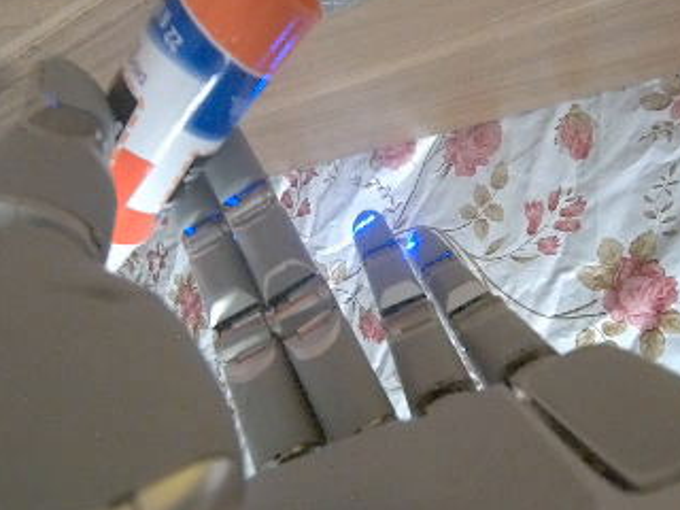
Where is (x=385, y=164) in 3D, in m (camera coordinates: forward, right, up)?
(0.550, 0.052, 0.091)

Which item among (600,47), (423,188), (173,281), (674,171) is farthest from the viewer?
(173,281)

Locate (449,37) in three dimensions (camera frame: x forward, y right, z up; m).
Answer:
(0.327, 0.072, 0.129)

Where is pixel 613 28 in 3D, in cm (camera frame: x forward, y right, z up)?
(33.2, 18.4, 13.8)

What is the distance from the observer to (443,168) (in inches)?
20.37

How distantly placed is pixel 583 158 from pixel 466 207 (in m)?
0.11

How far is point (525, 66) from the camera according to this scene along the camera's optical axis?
14.85 inches

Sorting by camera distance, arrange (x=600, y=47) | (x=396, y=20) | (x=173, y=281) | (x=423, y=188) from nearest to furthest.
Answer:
(x=396, y=20)
(x=600, y=47)
(x=423, y=188)
(x=173, y=281)

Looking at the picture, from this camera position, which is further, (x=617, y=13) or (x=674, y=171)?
(x=674, y=171)

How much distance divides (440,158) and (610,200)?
0.17 meters

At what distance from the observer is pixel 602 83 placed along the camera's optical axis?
0.42m

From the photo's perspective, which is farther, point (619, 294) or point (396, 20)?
point (619, 294)

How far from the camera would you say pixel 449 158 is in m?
0.51

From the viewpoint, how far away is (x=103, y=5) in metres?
0.27

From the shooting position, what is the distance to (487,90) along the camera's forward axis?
41.6 centimetres

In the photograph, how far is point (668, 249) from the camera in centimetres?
38.8

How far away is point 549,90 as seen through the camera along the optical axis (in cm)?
42.7

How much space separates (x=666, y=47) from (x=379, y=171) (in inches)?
11.00

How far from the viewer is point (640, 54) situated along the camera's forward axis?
14.59 inches

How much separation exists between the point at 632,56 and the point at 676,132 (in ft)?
0.26

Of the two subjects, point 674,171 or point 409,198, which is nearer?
point 674,171

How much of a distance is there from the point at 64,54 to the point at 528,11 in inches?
11.05

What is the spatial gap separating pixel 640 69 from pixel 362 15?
25.3cm
